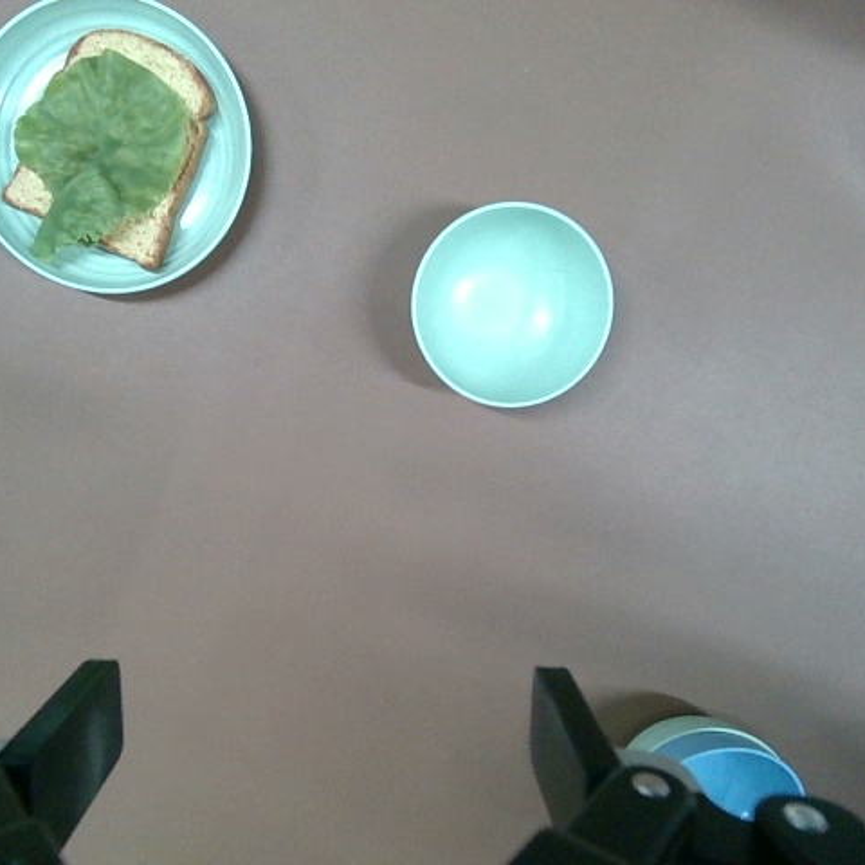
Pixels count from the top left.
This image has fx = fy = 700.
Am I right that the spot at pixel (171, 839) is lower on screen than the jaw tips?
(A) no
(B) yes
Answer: B
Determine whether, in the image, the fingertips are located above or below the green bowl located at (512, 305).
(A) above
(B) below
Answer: B
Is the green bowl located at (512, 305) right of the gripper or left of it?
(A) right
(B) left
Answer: A
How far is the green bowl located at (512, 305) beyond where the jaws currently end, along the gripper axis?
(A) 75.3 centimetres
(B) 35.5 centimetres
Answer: B
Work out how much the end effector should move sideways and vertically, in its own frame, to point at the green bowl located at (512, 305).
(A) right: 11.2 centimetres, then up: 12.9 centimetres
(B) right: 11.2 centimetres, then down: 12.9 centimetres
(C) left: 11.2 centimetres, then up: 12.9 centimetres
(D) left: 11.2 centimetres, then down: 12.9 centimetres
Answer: A
